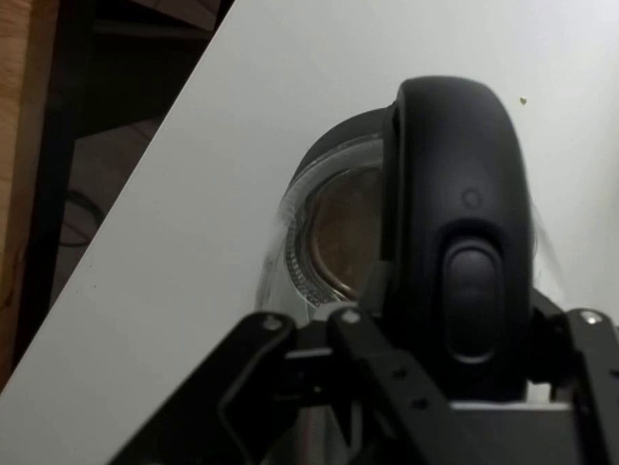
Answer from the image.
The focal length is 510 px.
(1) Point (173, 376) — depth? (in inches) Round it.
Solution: About 18 inches.
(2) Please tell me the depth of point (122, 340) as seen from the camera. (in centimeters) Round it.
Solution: Close to 45 centimeters.
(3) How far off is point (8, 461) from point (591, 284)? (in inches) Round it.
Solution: About 22 inches apart.
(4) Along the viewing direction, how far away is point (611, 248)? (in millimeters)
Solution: It's roughly 353 millimeters from the lens.
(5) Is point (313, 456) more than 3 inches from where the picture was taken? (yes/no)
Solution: Yes
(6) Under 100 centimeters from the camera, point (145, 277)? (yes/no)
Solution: Yes
